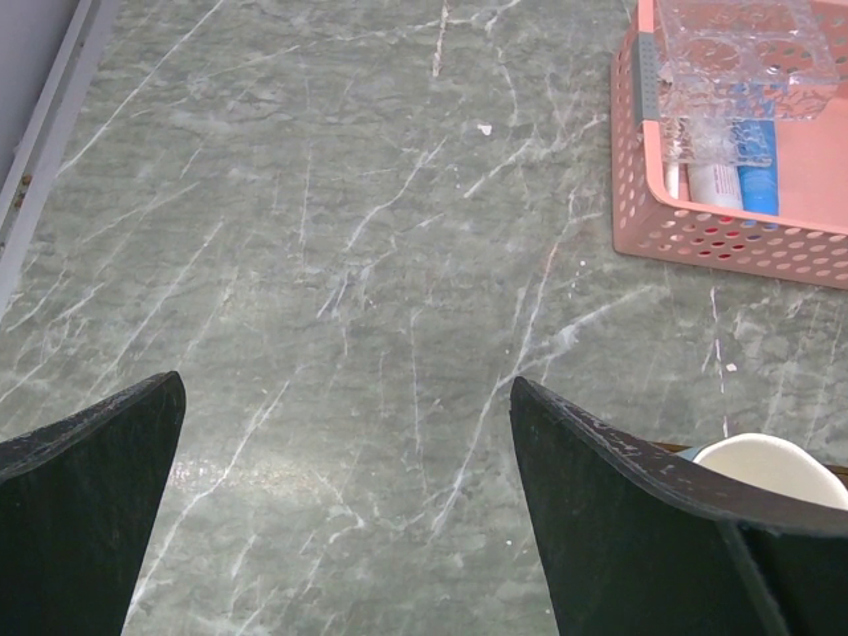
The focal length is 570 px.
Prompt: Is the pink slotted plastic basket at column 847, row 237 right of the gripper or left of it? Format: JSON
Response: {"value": "right"}

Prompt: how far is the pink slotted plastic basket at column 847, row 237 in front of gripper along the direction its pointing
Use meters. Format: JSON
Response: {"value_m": 0.194}

